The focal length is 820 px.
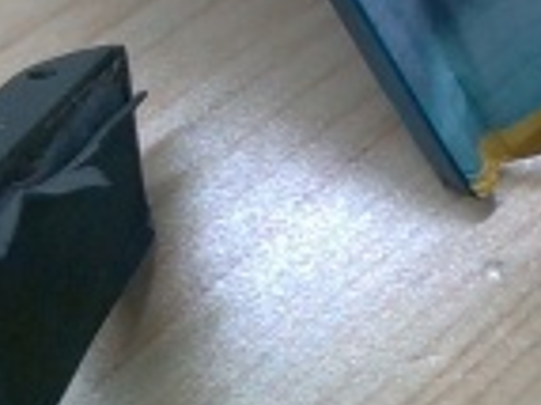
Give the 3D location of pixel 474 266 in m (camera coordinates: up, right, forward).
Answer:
(-0.008, 0.026, 0.101)

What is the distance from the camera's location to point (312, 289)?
10.3 cm

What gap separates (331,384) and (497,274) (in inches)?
0.95

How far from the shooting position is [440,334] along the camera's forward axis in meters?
0.099

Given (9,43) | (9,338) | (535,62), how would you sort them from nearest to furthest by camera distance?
1. (9,338)
2. (535,62)
3. (9,43)

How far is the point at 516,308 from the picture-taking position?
99 millimetres

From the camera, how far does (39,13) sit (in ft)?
0.395

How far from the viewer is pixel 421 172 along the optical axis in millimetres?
106

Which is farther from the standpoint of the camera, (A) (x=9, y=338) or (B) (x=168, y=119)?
(B) (x=168, y=119)

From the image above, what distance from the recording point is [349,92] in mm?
111

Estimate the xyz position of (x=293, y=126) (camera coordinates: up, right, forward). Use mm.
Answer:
(10, 3, 110)

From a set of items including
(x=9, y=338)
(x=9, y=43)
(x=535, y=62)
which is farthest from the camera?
(x=9, y=43)

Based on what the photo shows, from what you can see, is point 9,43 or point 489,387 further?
point 9,43

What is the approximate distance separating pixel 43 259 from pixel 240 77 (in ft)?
0.154

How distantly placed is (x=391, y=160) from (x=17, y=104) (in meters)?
0.048

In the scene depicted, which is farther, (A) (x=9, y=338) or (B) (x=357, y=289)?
(B) (x=357, y=289)

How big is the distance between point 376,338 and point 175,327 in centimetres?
2.4

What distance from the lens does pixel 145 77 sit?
0.115m

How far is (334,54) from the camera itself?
113mm

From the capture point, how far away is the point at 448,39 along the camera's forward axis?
9.4 cm

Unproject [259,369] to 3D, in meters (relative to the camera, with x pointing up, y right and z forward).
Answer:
(-0.019, -0.001, 0.101)
